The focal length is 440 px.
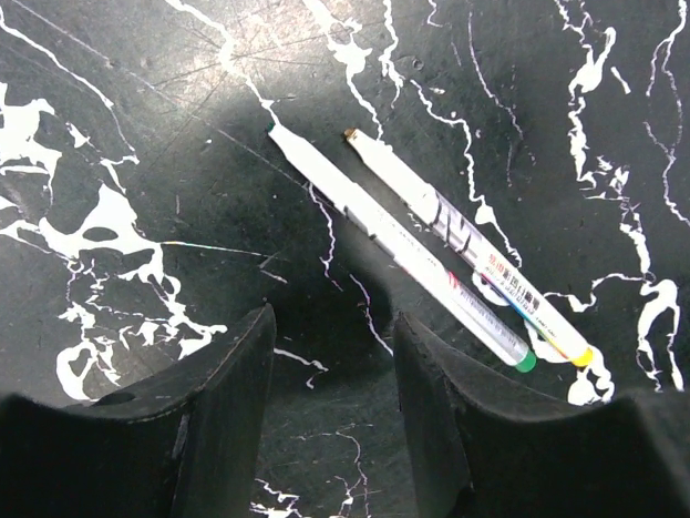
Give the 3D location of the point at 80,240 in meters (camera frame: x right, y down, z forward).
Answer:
(-0.081, -0.006, 0.130)

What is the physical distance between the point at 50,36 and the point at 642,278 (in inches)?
8.60

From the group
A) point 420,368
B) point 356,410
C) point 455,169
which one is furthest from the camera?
point 356,410

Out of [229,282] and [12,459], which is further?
[229,282]

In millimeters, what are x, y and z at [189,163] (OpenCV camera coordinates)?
(-47, -29, 130)

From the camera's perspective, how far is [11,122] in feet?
0.387

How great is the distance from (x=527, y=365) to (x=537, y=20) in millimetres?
125

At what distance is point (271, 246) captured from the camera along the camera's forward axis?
0.143 meters

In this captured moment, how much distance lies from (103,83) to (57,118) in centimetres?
1.6

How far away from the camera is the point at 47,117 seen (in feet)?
0.390

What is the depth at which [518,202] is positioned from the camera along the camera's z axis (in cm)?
15.4

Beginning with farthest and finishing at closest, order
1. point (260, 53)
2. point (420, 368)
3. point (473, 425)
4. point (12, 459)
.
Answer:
point (260, 53) → point (420, 368) → point (473, 425) → point (12, 459)

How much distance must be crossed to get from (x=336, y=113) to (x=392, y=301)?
67 mm

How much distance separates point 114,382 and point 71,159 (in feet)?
0.245

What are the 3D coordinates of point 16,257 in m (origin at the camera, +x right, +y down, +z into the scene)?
(-0.100, 0.000, 0.128)

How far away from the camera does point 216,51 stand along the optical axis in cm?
12.2

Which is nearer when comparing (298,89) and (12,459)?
(12,459)

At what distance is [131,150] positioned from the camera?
0.126 metres

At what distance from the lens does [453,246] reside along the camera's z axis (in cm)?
15.5

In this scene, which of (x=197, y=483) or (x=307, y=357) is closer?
(x=197, y=483)

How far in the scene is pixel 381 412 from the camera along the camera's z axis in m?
0.171

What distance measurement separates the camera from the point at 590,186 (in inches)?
6.22

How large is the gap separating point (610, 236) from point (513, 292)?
44mm
